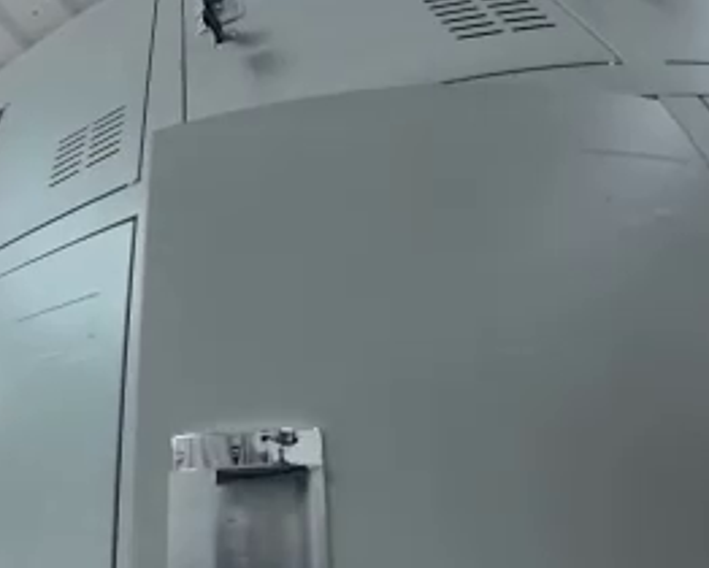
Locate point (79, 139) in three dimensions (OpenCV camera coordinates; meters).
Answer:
(-0.199, -0.127, 0.273)

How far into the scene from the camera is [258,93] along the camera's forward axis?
0.825 feet

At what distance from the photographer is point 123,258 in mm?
195

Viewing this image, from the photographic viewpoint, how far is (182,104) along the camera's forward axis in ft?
0.864

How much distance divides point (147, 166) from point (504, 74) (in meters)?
0.206

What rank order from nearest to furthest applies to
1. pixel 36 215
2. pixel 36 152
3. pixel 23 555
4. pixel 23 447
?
1. pixel 23 555
2. pixel 23 447
3. pixel 36 215
4. pixel 36 152

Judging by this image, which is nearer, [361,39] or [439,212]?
[439,212]

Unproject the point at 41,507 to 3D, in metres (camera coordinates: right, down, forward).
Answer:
(-0.133, 0.097, 0.125)

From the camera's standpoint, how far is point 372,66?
0.247 m

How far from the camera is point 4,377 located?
16.5cm

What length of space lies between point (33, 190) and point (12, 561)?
0.269m

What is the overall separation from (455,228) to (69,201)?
23.5 cm

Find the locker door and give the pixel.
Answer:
[526, 453]

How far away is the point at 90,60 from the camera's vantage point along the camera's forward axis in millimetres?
351

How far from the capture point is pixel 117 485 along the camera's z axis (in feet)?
0.429

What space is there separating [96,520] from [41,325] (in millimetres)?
120

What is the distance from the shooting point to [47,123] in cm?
30.5
